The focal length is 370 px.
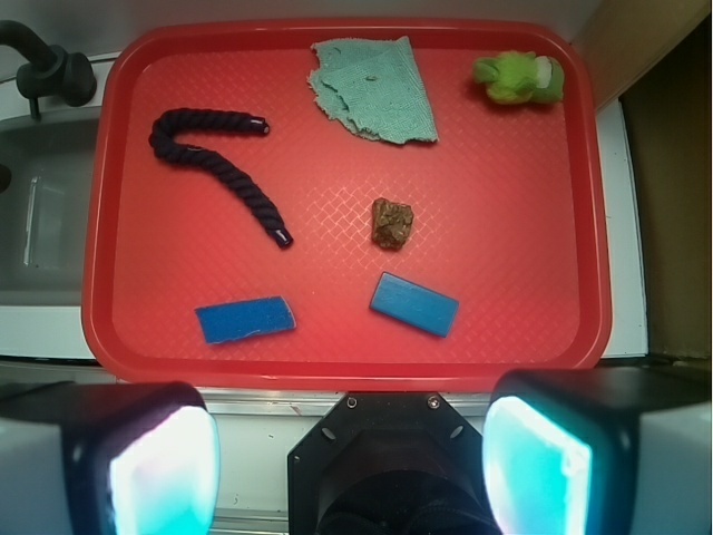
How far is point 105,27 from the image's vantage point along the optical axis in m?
0.30

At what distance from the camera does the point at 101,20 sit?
28.9cm

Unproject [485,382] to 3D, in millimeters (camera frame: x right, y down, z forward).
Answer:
(109, 81, 269)

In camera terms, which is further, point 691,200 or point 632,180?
point 632,180

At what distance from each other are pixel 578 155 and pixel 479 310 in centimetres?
15.4

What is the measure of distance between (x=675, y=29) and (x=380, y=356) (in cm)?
29.3

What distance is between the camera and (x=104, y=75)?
1.033 feet

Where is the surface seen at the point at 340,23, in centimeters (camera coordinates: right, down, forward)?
(0.1, -21.4, 30.5)

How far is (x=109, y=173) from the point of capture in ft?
0.96

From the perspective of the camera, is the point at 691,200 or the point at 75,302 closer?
the point at 691,200

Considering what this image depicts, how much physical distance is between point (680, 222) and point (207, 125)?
37.9 centimetres

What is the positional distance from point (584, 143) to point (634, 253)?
10.2 cm

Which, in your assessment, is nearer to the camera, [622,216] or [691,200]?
[691,200]

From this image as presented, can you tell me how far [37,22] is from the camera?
0.913 ft

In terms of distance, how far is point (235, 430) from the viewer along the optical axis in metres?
0.28

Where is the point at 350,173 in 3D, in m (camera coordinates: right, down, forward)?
(0.009, -0.081, 0.299)

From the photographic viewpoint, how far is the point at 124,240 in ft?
0.97

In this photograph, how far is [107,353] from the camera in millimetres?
276

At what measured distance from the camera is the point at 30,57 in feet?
0.84

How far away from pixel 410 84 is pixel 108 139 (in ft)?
0.84

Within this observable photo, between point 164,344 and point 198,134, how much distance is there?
176 mm
